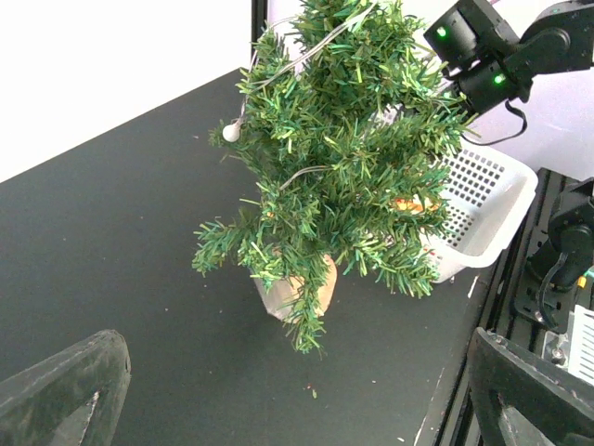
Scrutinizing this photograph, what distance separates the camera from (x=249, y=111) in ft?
0.80

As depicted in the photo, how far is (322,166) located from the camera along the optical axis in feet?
0.88

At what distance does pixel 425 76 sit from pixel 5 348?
0.50 meters

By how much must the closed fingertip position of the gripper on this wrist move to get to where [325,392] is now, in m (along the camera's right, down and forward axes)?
(0.030, 0.153, 0.309)

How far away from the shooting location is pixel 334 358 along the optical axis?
1.421 feet

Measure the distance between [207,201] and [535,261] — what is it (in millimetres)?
510

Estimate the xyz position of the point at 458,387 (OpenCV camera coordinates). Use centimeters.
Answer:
(18.9, 19.2, 42.7)

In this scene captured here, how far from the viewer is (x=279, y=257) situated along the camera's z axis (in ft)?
0.91

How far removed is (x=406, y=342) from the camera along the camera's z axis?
0.46m

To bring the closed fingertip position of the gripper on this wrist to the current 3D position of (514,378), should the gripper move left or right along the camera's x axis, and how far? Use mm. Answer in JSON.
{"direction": "right", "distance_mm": 44}

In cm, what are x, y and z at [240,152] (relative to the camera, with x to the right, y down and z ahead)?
(-5.7, -7.2, 36.3)

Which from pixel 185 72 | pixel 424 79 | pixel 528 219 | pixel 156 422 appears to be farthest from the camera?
pixel 185 72

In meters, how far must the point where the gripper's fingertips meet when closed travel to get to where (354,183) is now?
0.16

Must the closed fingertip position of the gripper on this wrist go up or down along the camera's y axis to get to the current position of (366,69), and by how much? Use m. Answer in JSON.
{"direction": "up", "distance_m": 0.128}

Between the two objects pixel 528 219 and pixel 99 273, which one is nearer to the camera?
pixel 99 273

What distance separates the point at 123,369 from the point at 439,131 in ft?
0.79

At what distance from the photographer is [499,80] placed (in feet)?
1.32

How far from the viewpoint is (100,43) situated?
615 millimetres

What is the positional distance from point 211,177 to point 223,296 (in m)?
0.24

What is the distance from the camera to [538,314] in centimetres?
49.1

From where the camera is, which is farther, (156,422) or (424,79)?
(156,422)

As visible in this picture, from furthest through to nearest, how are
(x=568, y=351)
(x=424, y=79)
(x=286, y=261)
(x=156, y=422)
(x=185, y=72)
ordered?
1. (x=185, y=72)
2. (x=568, y=351)
3. (x=156, y=422)
4. (x=286, y=261)
5. (x=424, y=79)

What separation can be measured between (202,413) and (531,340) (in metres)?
0.42

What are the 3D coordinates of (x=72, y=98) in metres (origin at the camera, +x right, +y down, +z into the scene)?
(-0.387, -0.217, 0.619)

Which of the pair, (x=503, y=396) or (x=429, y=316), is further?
(x=429, y=316)

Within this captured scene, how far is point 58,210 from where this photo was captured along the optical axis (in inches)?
21.62

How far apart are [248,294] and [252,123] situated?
11.11 inches
